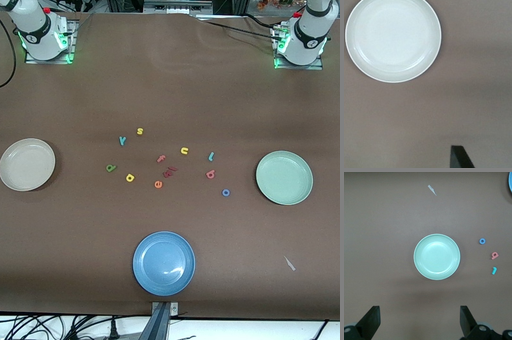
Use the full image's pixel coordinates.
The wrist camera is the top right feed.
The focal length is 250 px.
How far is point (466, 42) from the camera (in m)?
0.542
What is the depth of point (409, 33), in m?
0.534
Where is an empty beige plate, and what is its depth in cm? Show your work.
Location: (393, 35)
Opposite edges: (345, 35), (441, 35)
Size in the image = 441 − 345 = 96 px
Actual size ≈ 20.0 cm
Depth = focal length × actual size / size in the image = 250 × 20.0 / 96 = 52.1 cm
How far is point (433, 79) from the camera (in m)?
0.568
